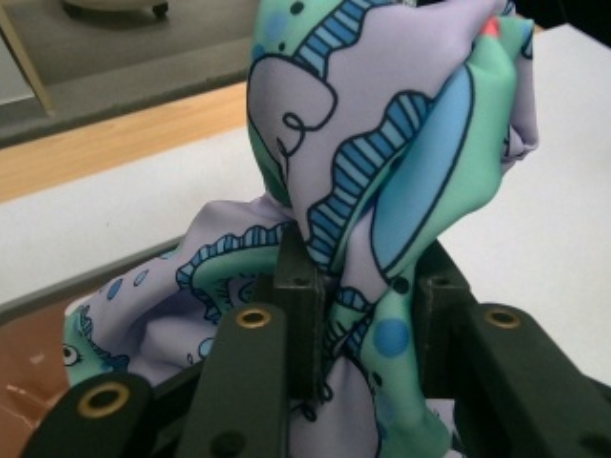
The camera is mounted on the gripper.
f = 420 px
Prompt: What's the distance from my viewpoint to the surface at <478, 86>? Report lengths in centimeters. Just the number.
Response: 7.1

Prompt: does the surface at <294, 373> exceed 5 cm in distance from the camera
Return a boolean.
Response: True

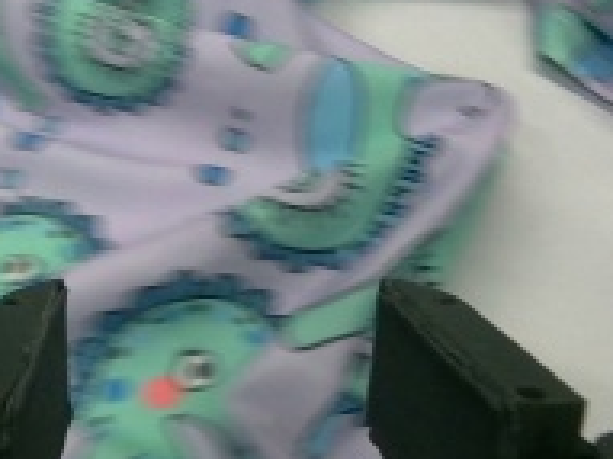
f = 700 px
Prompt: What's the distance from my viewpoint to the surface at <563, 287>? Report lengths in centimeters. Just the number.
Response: 17.5

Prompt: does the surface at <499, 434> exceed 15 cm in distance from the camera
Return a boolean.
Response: False

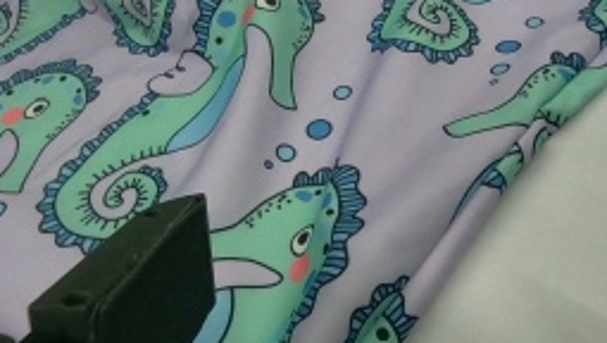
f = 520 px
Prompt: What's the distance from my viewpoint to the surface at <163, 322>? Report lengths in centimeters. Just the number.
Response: 7.8

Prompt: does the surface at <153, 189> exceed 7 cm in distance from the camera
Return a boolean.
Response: True

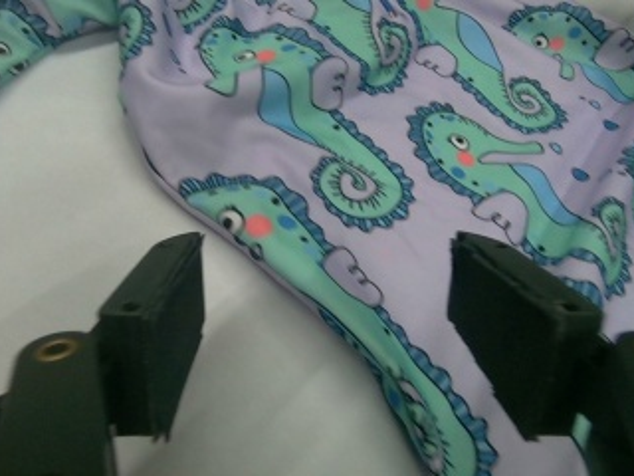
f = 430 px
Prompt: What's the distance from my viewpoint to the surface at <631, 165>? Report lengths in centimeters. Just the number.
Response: 21.0

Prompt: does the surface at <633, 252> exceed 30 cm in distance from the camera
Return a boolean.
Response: False

